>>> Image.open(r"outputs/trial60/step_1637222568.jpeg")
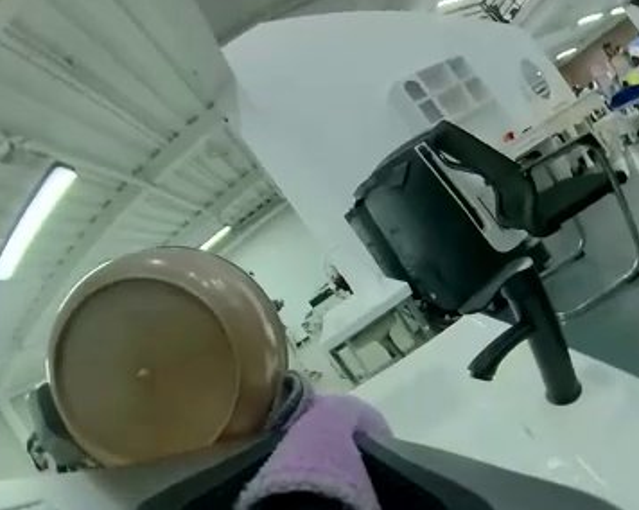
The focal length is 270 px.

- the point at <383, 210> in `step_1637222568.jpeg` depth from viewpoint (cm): 156
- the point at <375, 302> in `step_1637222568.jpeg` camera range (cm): 121
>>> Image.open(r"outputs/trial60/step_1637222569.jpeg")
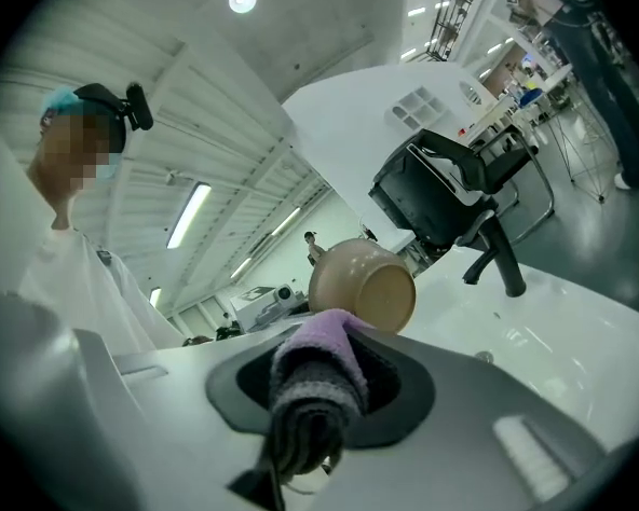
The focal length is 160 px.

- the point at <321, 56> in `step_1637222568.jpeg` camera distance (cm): 274
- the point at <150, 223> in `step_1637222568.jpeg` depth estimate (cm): 337
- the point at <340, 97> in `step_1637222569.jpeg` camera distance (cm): 218
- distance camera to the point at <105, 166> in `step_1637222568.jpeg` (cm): 189
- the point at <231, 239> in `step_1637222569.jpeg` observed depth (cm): 399
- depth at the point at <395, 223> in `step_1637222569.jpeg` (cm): 170
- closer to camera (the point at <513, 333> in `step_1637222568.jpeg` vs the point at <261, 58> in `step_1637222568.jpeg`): point at <513, 333> in `step_1637222568.jpeg`
